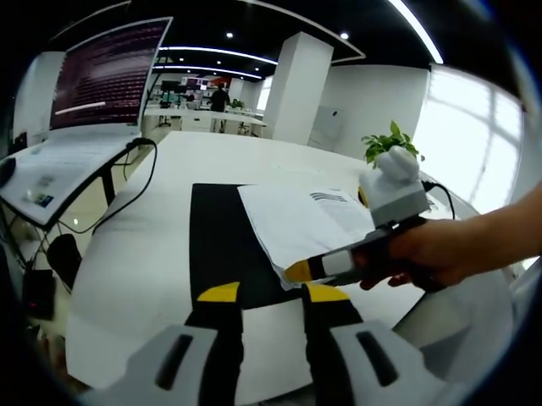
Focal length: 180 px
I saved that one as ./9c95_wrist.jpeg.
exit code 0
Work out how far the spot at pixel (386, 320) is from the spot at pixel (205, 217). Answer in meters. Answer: 0.35 m
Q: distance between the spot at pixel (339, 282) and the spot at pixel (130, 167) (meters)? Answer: 2.70 m
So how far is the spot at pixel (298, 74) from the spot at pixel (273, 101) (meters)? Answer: 0.68 m
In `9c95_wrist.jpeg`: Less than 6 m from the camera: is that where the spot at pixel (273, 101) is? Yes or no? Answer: yes
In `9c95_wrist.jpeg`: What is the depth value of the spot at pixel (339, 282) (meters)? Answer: 0.18 m
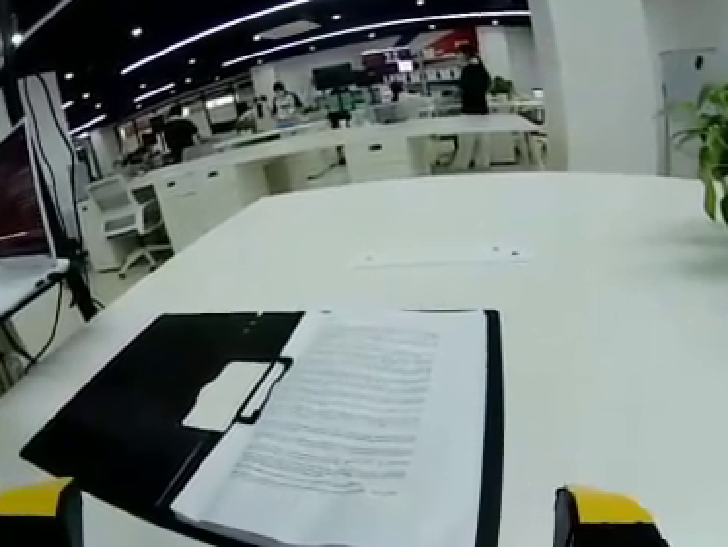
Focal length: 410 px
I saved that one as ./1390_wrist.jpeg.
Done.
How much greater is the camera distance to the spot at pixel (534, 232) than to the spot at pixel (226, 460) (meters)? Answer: 0.37 m
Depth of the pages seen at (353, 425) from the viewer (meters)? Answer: 0.31 m
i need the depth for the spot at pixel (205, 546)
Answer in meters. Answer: 0.22 m
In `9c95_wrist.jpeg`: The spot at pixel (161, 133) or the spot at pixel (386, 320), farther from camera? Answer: the spot at pixel (161, 133)
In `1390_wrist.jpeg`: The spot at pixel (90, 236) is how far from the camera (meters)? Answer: 2.99 m
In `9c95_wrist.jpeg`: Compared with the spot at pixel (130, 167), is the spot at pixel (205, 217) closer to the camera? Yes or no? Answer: yes
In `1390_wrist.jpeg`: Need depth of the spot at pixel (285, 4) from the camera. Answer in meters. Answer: 4.39 m
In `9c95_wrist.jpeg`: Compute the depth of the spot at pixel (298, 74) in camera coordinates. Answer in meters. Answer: 2.37 m
